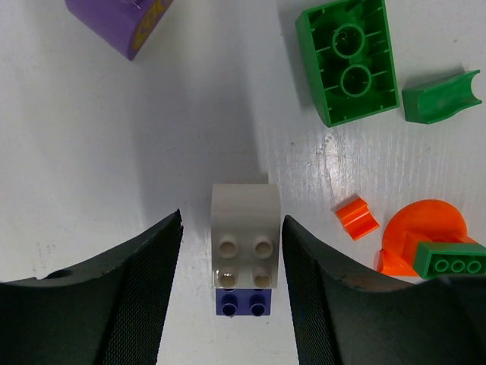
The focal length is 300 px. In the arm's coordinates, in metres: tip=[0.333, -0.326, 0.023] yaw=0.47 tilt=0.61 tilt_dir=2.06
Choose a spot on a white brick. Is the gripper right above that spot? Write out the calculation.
White brick: pixel (244, 235)
Spot straight below the gripper: (230, 219)
Error right in the image ≈ 0.007 m
Error up in the image ≈ -0.001 m
Image right, in the arm's axes = (cos(yaw), sin(yaw)) = (cos(0.47), sin(0.47)) = (0.892, 0.453)
Image up, in the arm's axes = (-sin(yaw), cos(yaw)) = (-0.453, 0.892)
Move = error right × image right + error up × image up = 0.007 × (0.892, 0.453) + (-0.001) × (-0.453, 0.892) = (0.007, 0.002) m
Target = tip + move = (0.333, -0.326) + (0.007, 0.002) = (0.340, -0.324) m
Distance to move = √(0.007² + 0.002²) = 0.007 m
Lined up (within 0.02 m)? 0.007 < 0.02, so yes
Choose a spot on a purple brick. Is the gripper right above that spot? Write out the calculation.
Purple brick: pixel (118, 23)
Spot straight below the gripper: (230, 219)
Error right in the image ≈ -0.046 m
Error up in the image ≈ 0.087 m
Image right, in the arm's axes = (cos(yaw), sin(yaw)) = (cos(0.47), sin(0.47)) = (0.892, 0.453)
Image up, in the arm's axes = (-sin(yaw), cos(yaw)) = (-0.453, 0.892)
Move = error right × image right + error up × image up = -0.046 × (0.892, 0.453) + 0.087 × (-0.453, 0.892) = (-0.080, 0.057) m
Target = tip + move = (0.333, -0.326) + (-0.080, 0.057) = (0.253, -0.269) m
Distance to move = √((-0.080)² + 0.057²) = 0.098 m
Lined up (within 0.02 m)? 0.098 ≥ 0.02, so no
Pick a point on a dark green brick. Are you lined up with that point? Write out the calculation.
Dark green brick: pixel (349, 60)
Spot straight below the gripper: (230, 219)
Error right in the image ≈ 0.050 m
Error up in the image ≈ 0.073 m
Image right, in the arm's axes = (cos(yaw), sin(yaw)) = (cos(0.47), sin(0.47)) = (0.892, 0.453)
Image up, in the arm's axes = (-sin(yaw), cos(yaw)) = (-0.453, 0.892)
Move = error right × image right + error up × image up = 0.050 × (0.892, 0.453) + 0.073 × (-0.453, 0.892) = (0.012, 0.088) m
Target = tip + move = (0.333, -0.326) + (0.012, 0.088) = (0.345, -0.238) m
Distance to move = √(0.012² + 0.088²) = 0.089 m
Lined up (within 0.02 m)? 0.089 ≥ 0.02, so no
